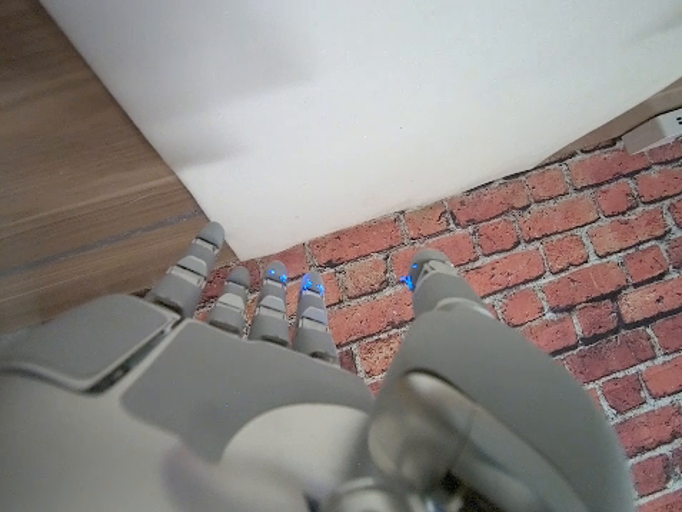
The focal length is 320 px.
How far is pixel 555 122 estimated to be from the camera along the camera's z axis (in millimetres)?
483

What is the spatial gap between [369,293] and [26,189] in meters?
0.517

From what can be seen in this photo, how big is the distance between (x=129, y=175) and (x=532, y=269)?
0.718 metres

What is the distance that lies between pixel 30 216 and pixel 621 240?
97.7 cm

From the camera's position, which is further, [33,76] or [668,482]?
[668,482]

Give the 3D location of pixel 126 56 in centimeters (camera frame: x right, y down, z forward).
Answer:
(-10.4, -8.9, 14.5)

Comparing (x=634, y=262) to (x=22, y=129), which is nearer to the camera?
(x=22, y=129)

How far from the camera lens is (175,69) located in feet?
0.530

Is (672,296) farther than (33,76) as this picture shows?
Yes

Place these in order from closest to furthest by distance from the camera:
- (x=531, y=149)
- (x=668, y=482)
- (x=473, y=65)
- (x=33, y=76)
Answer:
1. (x=33, y=76)
2. (x=473, y=65)
3. (x=531, y=149)
4. (x=668, y=482)

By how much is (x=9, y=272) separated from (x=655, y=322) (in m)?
1.080

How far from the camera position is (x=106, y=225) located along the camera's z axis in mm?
301

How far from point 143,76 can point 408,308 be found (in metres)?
0.560

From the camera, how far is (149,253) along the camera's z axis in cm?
40.8

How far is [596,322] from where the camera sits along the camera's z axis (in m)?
0.696

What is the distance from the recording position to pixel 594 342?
2.255 ft

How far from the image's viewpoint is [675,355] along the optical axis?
714mm

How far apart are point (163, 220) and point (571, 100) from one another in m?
0.502

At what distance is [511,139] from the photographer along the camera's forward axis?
1.570ft

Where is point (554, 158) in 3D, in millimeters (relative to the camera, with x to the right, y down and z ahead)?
(445, -190, 746)

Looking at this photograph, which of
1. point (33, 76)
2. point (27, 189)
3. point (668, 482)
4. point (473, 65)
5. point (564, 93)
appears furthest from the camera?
point (668, 482)

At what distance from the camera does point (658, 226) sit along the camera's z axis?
76.1 centimetres

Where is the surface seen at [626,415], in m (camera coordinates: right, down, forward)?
(0.541, 0.285, 0.673)
